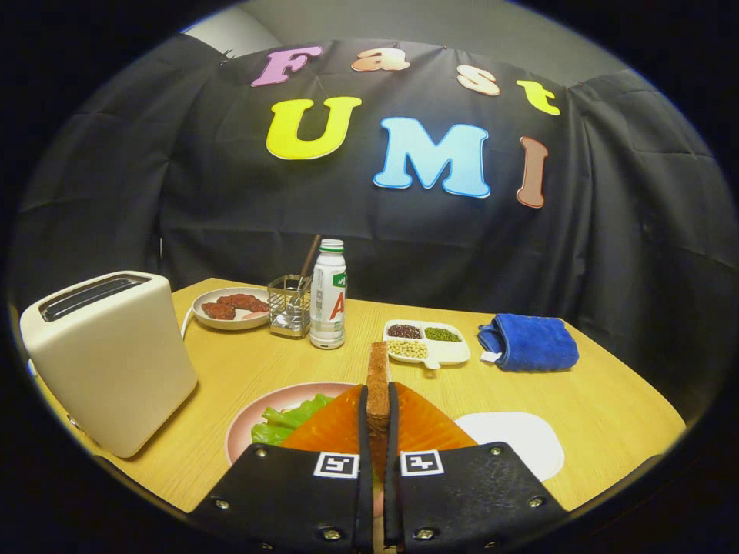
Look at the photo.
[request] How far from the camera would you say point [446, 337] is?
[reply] Depth: 18.6 inches.
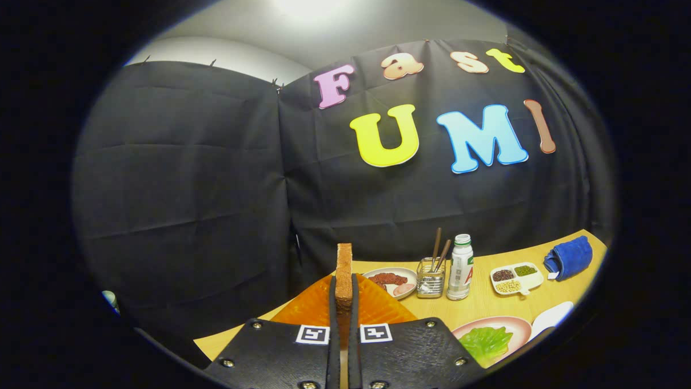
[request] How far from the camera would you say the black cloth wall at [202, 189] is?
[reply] Depth: 23.8 inches.
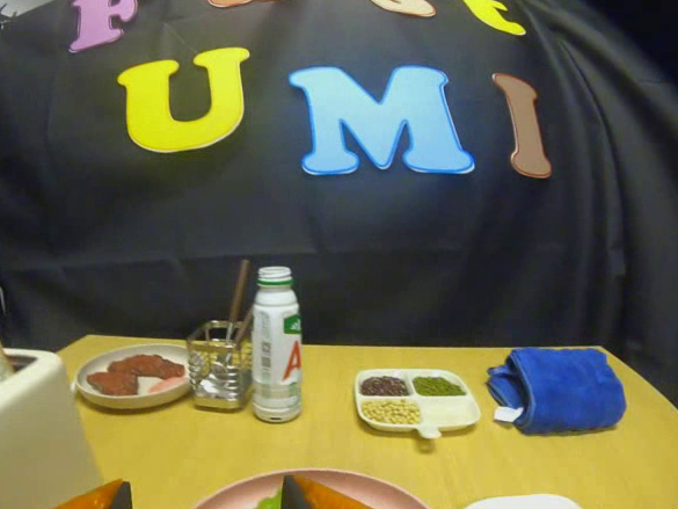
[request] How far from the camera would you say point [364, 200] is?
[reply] Depth: 30.8 inches.
